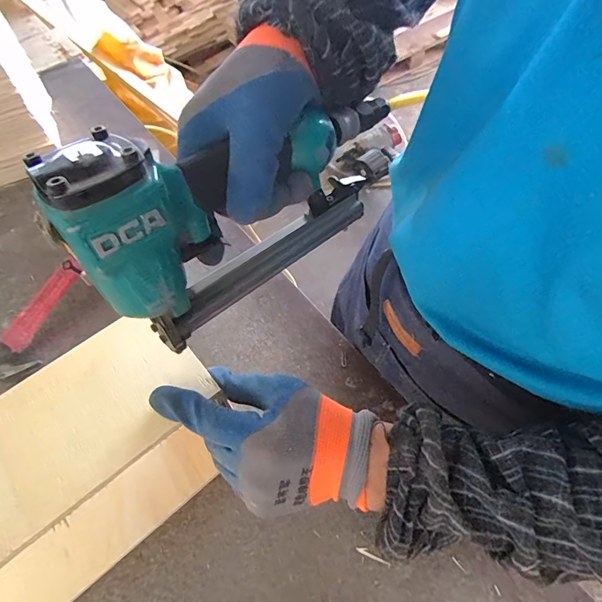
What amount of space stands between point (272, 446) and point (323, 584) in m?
0.256

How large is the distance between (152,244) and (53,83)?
982 mm

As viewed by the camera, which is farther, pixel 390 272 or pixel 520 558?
pixel 390 272

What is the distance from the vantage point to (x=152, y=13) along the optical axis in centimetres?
205.2

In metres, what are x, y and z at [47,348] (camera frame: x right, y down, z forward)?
(-0.366, 0.068, 0.577)

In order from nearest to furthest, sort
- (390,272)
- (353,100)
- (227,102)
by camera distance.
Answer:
(227,102) → (353,100) → (390,272)

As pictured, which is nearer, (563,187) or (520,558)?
(563,187)

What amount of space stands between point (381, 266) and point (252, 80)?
22.0 cm

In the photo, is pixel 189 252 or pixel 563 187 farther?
pixel 189 252

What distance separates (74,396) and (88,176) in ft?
0.679

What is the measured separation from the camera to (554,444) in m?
0.268

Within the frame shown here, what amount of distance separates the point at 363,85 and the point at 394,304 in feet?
0.637

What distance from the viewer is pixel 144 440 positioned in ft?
1.006

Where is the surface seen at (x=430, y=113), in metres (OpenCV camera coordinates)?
(0.093, -0.135, 0.288)

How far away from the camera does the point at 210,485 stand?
47.3 cm

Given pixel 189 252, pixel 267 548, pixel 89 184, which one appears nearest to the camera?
pixel 89 184

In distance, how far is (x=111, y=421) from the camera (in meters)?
0.315

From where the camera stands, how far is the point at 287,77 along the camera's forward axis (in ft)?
0.816

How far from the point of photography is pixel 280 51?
24.5cm

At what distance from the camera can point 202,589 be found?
419 mm

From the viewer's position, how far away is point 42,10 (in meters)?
1.408

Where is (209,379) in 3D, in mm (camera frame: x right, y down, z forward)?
(-75, 64, 329)

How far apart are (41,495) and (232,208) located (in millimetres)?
248
